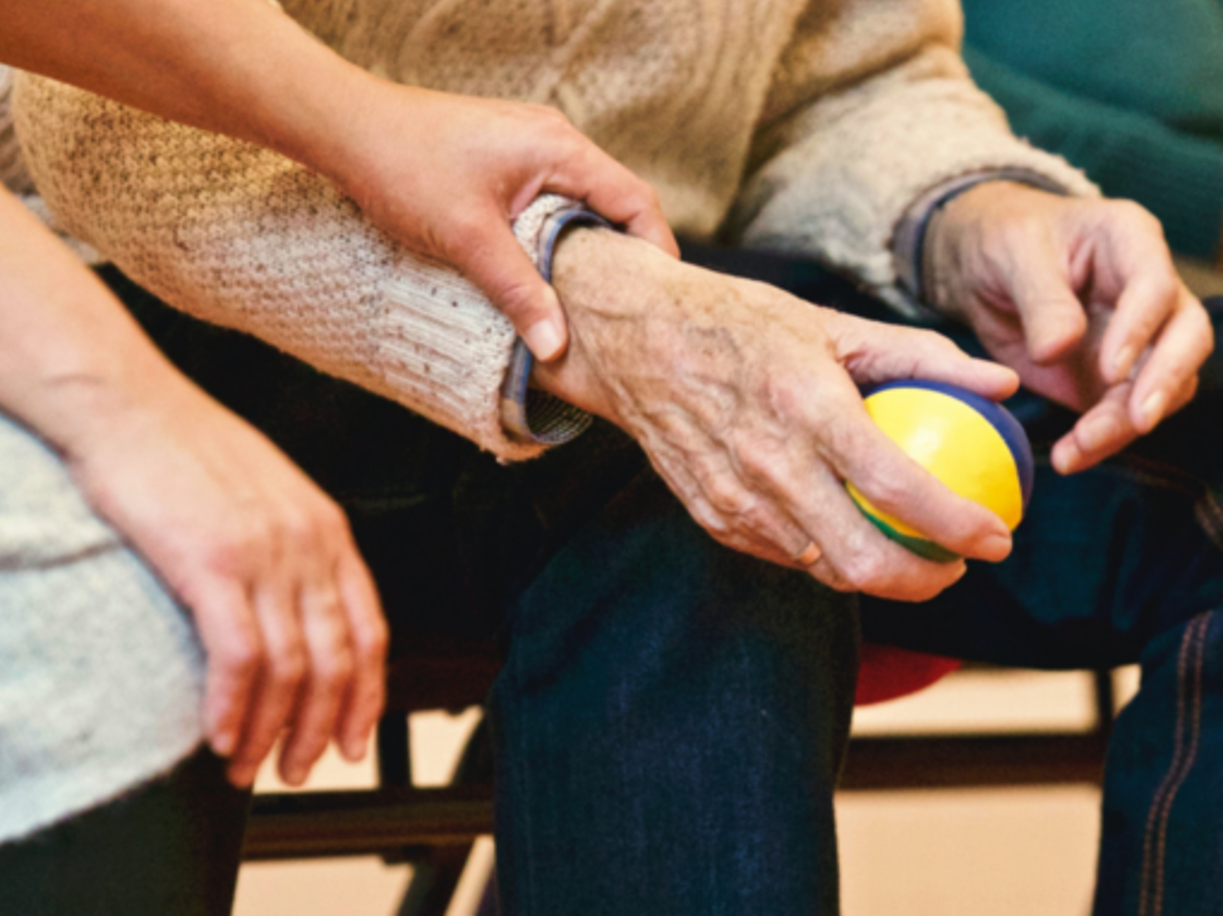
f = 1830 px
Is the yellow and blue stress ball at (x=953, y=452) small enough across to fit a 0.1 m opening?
Yes.
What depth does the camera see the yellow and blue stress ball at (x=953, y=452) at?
23.3 in.
